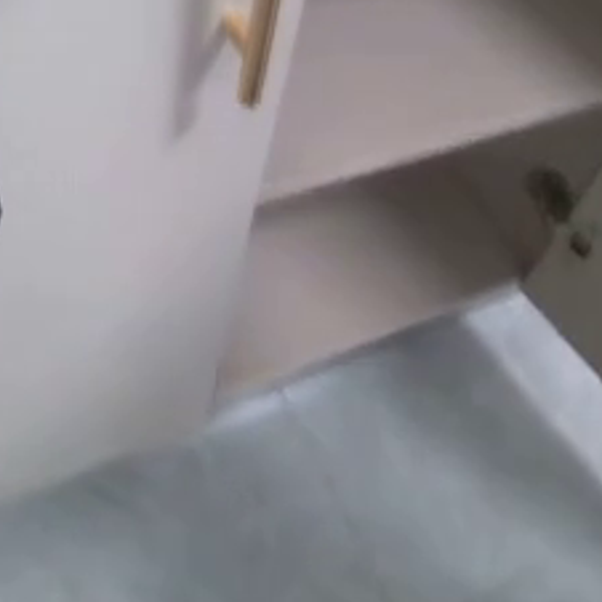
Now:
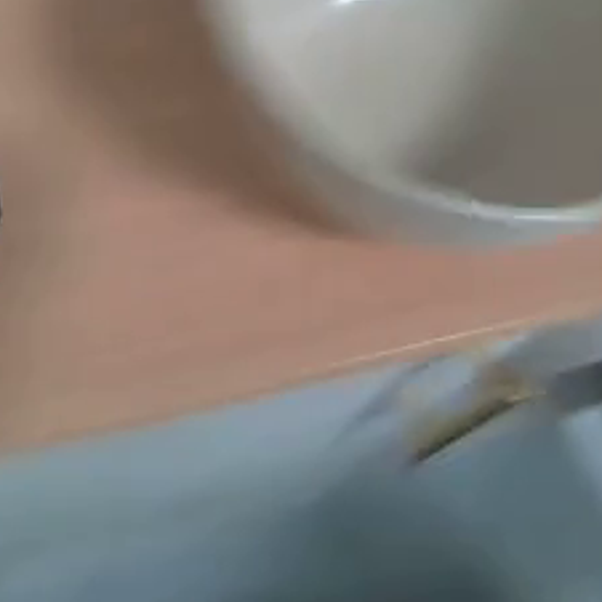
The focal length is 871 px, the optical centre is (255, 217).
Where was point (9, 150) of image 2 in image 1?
out of view
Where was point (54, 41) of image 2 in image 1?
out of view
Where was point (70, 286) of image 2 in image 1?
out of view
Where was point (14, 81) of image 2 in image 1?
out of view
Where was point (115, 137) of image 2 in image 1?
out of view
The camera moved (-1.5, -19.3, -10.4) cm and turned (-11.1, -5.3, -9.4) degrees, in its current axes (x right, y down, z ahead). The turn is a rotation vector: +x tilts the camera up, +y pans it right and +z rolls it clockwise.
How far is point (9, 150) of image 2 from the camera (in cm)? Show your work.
In image 1: out of view, so can't triangulate
Estimated depth ≈ 23.4 cm
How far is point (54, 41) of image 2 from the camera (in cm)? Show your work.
In image 1: out of view, so can't triangulate
Estimated depth ≈ 25.2 cm
